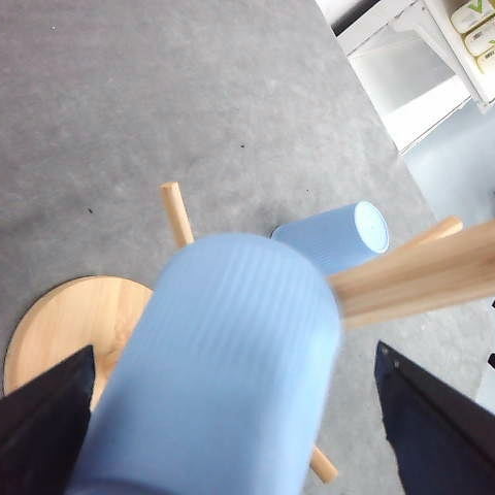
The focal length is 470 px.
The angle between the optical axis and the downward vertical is 46 degrees.
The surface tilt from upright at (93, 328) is 88 degrees.
